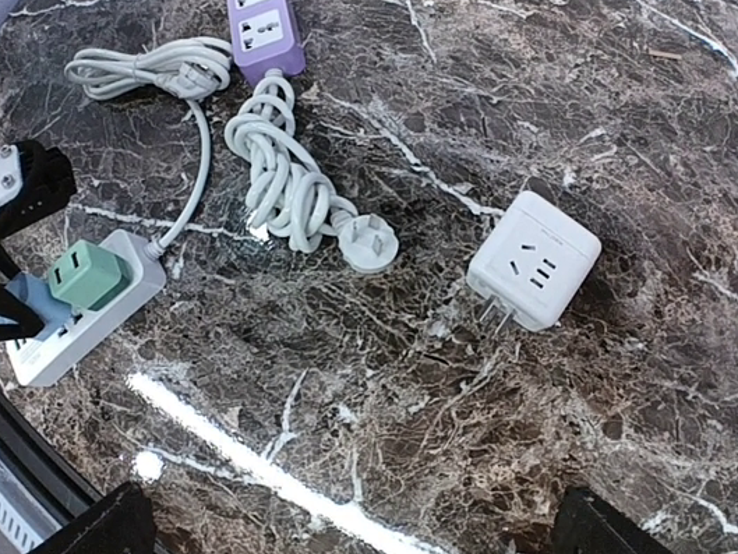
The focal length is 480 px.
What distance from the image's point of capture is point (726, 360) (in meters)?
0.266

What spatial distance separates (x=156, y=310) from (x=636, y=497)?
366mm

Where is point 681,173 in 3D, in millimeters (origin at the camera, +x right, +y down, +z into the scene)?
(229, -75, 293)

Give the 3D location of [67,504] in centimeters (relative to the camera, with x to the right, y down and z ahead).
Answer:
(-25.3, 19.3, 31.7)

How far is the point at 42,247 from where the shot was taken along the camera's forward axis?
365 millimetres

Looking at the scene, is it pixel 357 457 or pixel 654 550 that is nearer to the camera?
pixel 654 550

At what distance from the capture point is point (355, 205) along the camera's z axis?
0.325 metres

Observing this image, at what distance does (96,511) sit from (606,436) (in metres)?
0.292

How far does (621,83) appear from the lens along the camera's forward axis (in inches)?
12.29

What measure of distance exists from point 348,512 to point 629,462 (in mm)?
189

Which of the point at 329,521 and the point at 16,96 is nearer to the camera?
the point at 329,521

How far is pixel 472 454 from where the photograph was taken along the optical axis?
28.4cm

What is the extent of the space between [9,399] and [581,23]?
59.7cm

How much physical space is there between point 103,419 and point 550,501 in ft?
1.088

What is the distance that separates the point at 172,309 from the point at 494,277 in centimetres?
22.9

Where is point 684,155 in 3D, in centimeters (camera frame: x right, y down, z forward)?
(23.5, -8.9, 29.5)

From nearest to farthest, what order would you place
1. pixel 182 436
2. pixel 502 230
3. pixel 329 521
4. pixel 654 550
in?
1. pixel 654 550
2. pixel 502 230
3. pixel 329 521
4. pixel 182 436

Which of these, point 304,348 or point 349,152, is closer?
point 304,348

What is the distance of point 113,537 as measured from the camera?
7.4cm

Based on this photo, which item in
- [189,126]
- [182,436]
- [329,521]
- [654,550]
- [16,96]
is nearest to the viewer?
[654,550]

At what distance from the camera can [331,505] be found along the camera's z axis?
0.954 feet

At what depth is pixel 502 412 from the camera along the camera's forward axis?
0.286m

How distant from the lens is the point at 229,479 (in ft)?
0.996
